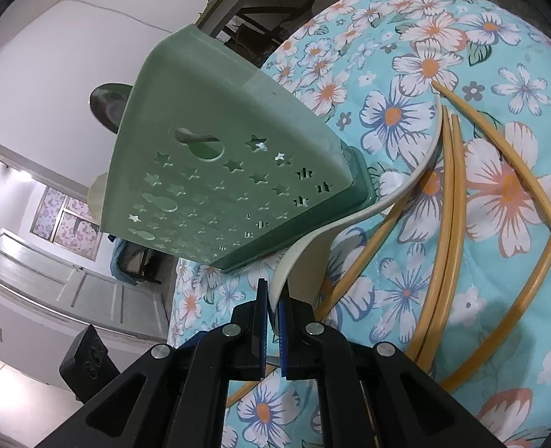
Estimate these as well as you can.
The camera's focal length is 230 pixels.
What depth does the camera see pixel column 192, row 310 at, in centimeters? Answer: 26.3
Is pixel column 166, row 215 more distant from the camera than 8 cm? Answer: yep
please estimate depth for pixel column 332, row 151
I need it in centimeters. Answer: 11.8
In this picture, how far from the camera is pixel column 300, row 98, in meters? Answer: 0.248
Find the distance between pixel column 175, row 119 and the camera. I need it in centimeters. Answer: 8.5
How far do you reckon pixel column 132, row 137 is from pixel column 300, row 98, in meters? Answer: 0.217
